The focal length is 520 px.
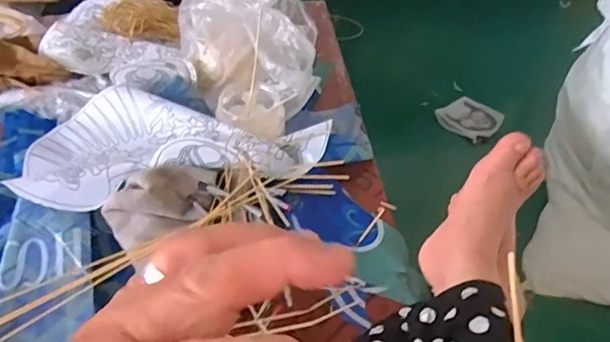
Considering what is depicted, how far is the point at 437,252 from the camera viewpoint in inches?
23.65

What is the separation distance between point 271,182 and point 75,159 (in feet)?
1.14

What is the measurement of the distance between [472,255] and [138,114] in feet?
1.81

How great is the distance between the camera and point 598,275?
4.393ft

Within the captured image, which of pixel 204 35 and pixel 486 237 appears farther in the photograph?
pixel 204 35

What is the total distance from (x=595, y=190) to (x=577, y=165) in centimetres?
8.7

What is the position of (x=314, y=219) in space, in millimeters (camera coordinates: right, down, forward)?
(13, 69, 740)

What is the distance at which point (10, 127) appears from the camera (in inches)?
34.92

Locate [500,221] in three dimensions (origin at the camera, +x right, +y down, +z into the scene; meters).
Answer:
(0.215, 0.056, 0.583)

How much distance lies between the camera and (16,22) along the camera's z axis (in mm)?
1186

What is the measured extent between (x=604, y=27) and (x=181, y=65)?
102.3 centimetres

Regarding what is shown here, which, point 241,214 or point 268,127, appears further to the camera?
point 268,127

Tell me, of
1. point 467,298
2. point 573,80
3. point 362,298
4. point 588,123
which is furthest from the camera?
point 573,80

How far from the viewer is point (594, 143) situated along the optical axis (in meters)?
1.29

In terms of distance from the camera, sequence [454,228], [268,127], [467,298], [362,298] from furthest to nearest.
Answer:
[268,127] → [362,298] → [454,228] → [467,298]

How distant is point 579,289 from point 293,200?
98.5cm

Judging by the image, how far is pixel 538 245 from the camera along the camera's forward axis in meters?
1.51

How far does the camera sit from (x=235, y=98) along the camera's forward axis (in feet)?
2.88

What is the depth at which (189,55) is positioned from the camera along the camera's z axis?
3.096 feet

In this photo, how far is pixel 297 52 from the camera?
91.8 cm

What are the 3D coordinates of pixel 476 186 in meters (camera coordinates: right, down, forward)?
(0.184, 0.017, 0.569)

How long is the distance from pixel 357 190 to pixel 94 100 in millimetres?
470

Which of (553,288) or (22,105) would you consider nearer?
(22,105)
